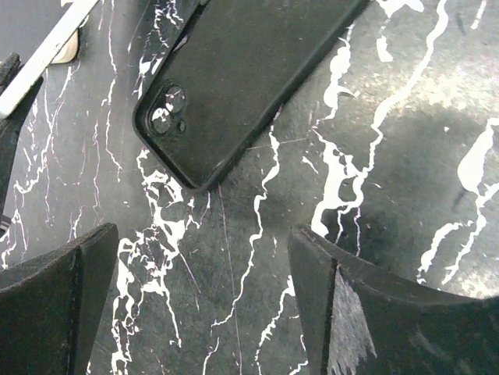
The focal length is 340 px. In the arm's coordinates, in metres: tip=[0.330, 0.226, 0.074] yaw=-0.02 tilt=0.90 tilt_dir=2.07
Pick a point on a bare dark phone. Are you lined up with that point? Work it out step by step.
Bare dark phone: pixel (258, 43)
Spot straight below the gripper: (257, 209)
Gap right in the picture: about 0.002 m
Gap up in the picture: about 0.092 m
Picture right, in the arm's axes = (cos(yaw), sin(yaw)) = (cos(-0.02), sin(-0.02)) = (1.000, -0.020)
Picture up, in the arm's axes = (-sin(yaw), cos(yaw)) = (0.020, 1.000)
Move = gap right * picture right + gap up * picture up = 0.002 * (1.000, -0.020) + 0.092 * (0.020, 1.000) = (0.004, 0.092) m
New position = tip + move = (0.330, 0.226) + (0.004, 0.092) = (0.334, 0.318) m
Length of the move = sqrt(0.004^2 + 0.092^2) = 0.092 m
Lined up (within 0.02 m)? 0.092 >= 0.02, so no
